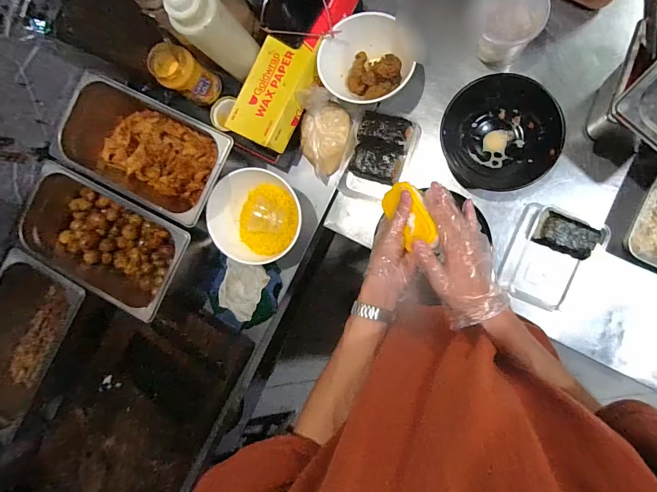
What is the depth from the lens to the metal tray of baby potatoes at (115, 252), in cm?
68.4
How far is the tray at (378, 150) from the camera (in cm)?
68.7
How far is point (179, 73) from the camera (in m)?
0.655
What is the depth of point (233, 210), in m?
0.632
